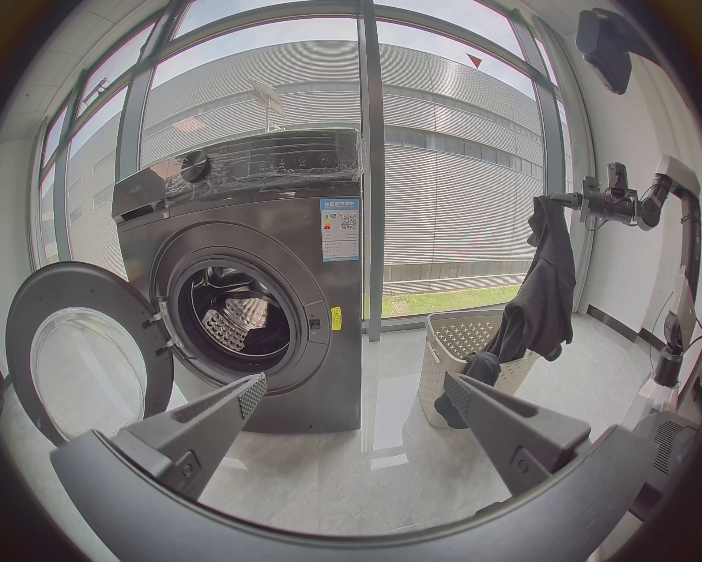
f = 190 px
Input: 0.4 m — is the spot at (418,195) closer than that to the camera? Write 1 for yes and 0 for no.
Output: 0
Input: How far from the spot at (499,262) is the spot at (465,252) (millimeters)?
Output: 357 mm
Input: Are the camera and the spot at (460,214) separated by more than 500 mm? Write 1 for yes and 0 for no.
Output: 1
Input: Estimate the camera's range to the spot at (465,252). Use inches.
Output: 42.9 in
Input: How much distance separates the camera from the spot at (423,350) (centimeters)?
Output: 95.9 cm
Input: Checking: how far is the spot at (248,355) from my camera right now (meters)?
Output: 0.494 m
